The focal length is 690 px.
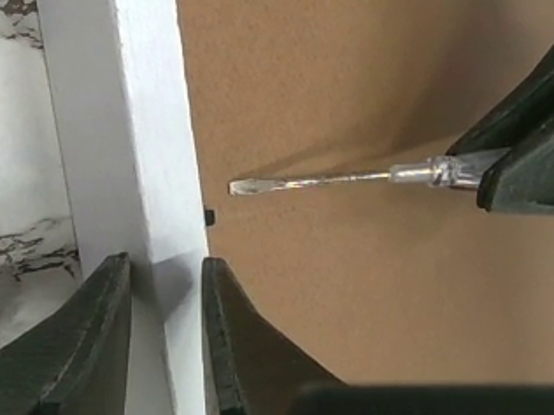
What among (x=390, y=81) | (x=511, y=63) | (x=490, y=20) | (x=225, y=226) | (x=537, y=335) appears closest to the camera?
(x=225, y=226)

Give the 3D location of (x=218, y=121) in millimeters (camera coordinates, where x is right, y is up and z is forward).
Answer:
(-15, 21, 167)

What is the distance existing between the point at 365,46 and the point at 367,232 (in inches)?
2.38

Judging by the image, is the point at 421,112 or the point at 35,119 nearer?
the point at 35,119

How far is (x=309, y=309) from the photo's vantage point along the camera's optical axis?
0.206m

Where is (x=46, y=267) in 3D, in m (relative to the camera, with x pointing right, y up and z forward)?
(-0.052, -0.013, 0.151)

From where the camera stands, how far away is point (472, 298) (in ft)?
1.019

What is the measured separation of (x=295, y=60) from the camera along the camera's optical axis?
19.2 cm

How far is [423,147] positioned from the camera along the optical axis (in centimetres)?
26.0

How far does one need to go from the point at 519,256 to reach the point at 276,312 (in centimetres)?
20.3

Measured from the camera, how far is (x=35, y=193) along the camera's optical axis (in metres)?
0.147

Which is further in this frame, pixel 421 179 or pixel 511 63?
pixel 511 63

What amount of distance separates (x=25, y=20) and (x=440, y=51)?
17.1cm

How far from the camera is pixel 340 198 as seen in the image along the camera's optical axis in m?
0.218

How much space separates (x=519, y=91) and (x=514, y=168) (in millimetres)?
32

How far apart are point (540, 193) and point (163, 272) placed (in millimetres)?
124

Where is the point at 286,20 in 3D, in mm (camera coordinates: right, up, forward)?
(2, 51, 187)

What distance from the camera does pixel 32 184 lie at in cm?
14.6

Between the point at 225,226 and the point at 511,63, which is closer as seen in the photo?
the point at 225,226

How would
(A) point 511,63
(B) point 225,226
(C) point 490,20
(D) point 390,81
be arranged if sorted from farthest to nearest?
(A) point 511,63
(C) point 490,20
(D) point 390,81
(B) point 225,226

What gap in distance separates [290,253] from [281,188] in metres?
0.020

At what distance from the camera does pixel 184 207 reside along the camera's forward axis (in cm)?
15.0

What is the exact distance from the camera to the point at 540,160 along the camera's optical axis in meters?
0.207
